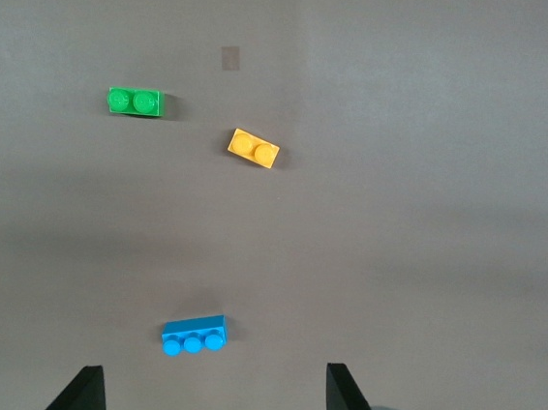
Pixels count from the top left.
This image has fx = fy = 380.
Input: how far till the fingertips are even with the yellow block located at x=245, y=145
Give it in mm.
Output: 331 millimeters
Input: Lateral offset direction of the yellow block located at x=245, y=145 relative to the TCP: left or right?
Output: right
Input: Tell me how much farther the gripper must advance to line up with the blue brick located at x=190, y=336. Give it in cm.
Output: 38.1 centimeters
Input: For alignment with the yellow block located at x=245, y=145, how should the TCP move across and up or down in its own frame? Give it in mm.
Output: right 15 millimeters, up 142 millimeters
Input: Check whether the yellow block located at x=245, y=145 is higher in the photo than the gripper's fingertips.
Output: yes
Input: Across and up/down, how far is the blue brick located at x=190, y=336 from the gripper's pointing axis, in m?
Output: left 0.066 meters, down 0.130 meters
